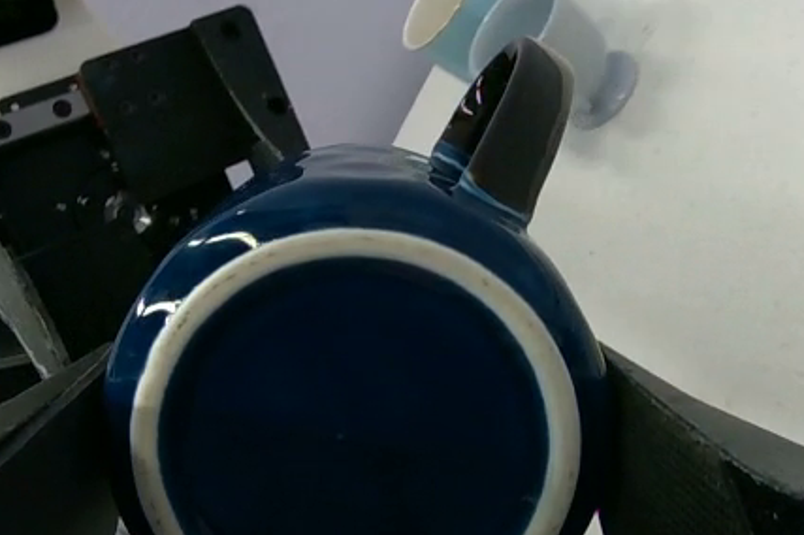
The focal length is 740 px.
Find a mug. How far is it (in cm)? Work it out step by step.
Pixel: (358, 413)
Edges: (107, 396), (590, 334)
Apparent size = sqrt((590 - 107)**2 + (396 - 334)**2) = 487 px
Physical size ~ 7.1 cm
Distance = focal length * physical size / apparent size = 740 * 7.1 / 487 = 10.8 cm
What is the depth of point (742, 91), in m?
0.446
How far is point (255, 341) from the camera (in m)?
0.104
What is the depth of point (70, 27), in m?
0.244
